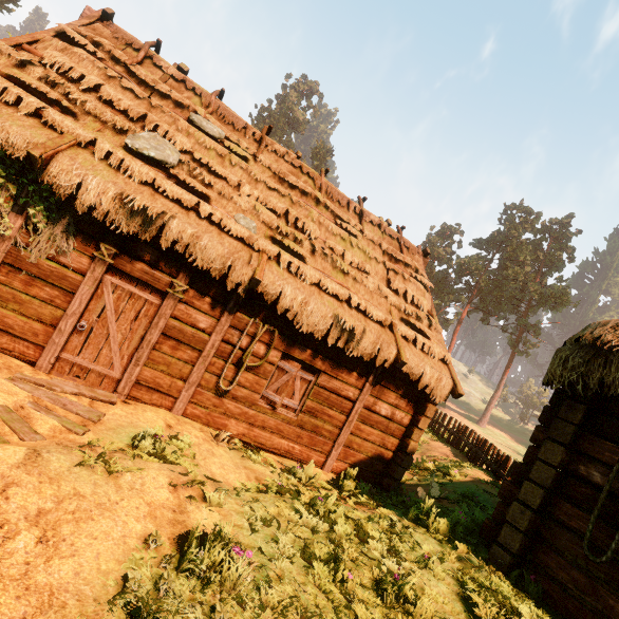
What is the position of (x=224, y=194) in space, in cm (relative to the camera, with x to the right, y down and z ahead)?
(-198, -264, 784)

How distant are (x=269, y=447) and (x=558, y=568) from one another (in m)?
5.45

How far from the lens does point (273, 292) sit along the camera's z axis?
7131mm

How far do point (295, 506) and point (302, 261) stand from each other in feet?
17.4

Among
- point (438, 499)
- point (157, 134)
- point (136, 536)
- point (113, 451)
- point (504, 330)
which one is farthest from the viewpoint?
point (504, 330)

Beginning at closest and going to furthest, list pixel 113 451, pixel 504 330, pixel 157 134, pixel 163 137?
1. pixel 113 451
2. pixel 157 134
3. pixel 163 137
4. pixel 504 330

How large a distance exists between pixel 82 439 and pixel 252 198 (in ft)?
20.6

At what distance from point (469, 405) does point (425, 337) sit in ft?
242

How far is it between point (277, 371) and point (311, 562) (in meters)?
4.48

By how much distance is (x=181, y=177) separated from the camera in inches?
271

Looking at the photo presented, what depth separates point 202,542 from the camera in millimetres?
3292

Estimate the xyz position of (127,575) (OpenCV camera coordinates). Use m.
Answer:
(-1.44, 2.10, 2.57)

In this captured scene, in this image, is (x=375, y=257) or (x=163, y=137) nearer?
(x=163, y=137)

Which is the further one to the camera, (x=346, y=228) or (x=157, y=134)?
(x=346, y=228)

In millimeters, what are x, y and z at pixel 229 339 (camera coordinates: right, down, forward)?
(-1744, 663, 7296)

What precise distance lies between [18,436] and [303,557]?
3.57m

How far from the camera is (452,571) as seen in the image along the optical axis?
4.66m

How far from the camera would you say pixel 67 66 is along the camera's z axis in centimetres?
690

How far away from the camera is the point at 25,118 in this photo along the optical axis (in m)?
5.69

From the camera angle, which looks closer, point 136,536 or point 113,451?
point 136,536

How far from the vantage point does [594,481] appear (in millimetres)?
5106

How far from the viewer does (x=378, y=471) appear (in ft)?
29.8

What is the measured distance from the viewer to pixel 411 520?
6001 mm
